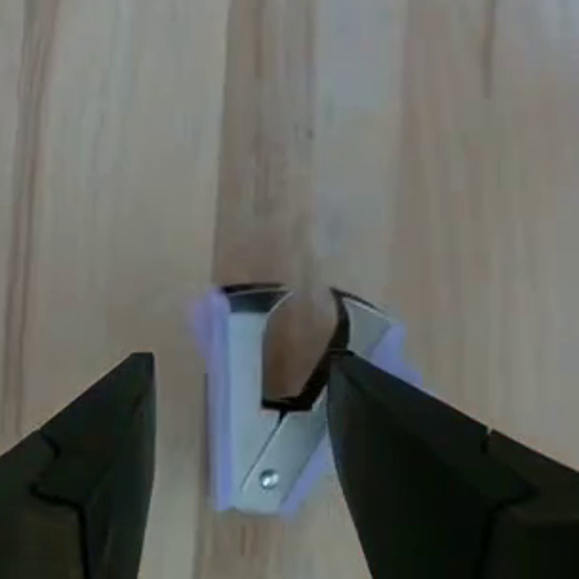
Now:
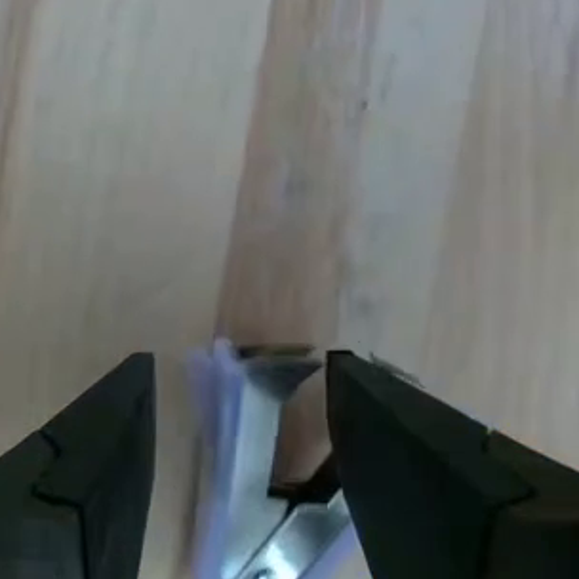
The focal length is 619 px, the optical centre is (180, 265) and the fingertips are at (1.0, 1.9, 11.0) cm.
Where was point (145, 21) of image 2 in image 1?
[129, 93]
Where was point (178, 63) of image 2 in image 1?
[157, 121]
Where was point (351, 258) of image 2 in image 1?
[316, 251]
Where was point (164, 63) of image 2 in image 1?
[147, 122]
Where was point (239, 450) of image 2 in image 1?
[232, 372]
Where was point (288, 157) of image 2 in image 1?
[253, 180]
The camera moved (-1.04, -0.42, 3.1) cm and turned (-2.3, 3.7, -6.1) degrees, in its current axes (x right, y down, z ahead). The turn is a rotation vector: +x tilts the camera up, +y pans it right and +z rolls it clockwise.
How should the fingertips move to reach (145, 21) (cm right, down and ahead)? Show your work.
Same point in image 1: (129, 93)
Lens distortion: small
With the camera's turn undone = (129, 93) rotated by (2.3, -3.7, 6.1) degrees = (108, 58)
Parallax in x = 108 − 145 = -37 px
Pixels from centre = 108 − 180 = -72 px
Depth = (focal length × move right − pixels from centre × move ahead) ÷ parallax = (619 × (-1.04) − (-72) × 3.1) ÷ (-37) = (-643.76 − (-223.2)) ÷ (-37) = -420.56 ÷ (-37) = 11.4 cm
Right of the camera = (x − centre x) × depth ÷ focal length = (145 − 180) × 11.4 ÷ 619 = -0.6 cm
Down from the camera = (y − centre y) × depth ÷ focal length = (21 − 265) × 11.4 ÷ 619 = -4.5 cm
Offset = (right, down, depth) − fingertips = (-0.6, -4.5, 11.4) − (1.0, 1.9, 11.0) = (-1.6, -6.4, 0.4) cm
Would the fingertips close on that exact spot? no
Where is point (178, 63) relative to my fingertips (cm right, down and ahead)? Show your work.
Same point in image 1: (157, 121)
Lens distortion: small
With the camera's turn undone = (157, 121) rotated by (2.3, -3.7, 6.1) degrees = (133, 90)
Parallax in x = 133 − 178 = -45 px
Pixels from centre = 133 − 180 = -47 px
Depth = (focal length × move right − pixels from centre × move ahead) ÷ parallax = (619 × (-1.04) − (-47) × 3.1) ÷ (-45) = (-643.76 − (-145.7)) ÷ (-45) = -498.06 ÷ (-45) = 11.1 cm
Right of the camera = (x − centre x) × depth ÷ focal length = (178 − 180) × 11.1 ÷ 619 = 0.0 cm
Down from the camera = (y − centre y) × depth ÷ focal length = (63 − 265) × 11.1 ÷ 619 = -3.6 cm
Offset = (right, down, depth) − fingertips = (0.0, -3.6, 11.1) − (1.0, 1.9, 11.0) = (-1.0, -5.5, 0.1) cm
Would the fingertips close on that exact spot? no
